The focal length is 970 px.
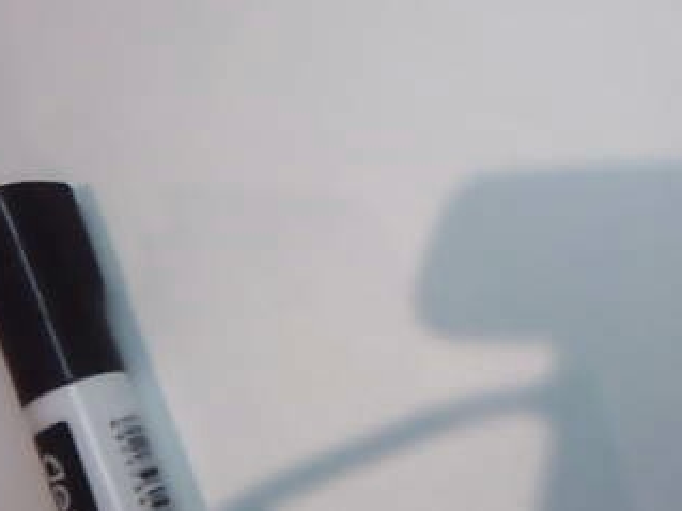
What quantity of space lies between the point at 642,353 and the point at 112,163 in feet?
0.277

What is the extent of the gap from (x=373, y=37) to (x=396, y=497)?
0.068 metres

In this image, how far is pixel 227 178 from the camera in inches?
5.84

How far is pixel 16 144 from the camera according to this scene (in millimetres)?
157

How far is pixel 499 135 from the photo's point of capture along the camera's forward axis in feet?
0.458

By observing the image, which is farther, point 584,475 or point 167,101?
point 167,101

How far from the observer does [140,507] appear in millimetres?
132

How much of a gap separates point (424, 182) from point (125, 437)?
5.5 cm

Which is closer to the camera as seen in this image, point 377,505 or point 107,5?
point 377,505

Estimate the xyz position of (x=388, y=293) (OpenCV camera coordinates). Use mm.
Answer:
(7, 6, 140)

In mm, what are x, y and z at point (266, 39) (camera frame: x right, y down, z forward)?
(-11, -33, 150)

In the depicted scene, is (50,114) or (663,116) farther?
(50,114)

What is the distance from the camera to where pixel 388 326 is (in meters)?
0.139

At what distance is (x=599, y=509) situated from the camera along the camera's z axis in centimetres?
12.9

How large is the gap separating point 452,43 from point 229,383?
6.0 cm

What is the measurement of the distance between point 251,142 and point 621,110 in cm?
5.5

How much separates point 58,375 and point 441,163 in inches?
2.40

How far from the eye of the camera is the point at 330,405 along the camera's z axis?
0.140 metres

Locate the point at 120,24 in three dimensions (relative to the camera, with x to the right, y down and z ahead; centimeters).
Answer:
(-3.5, -3.7, 15.6)

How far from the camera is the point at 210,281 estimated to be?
5.77 inches

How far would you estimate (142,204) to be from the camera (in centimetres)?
15.1
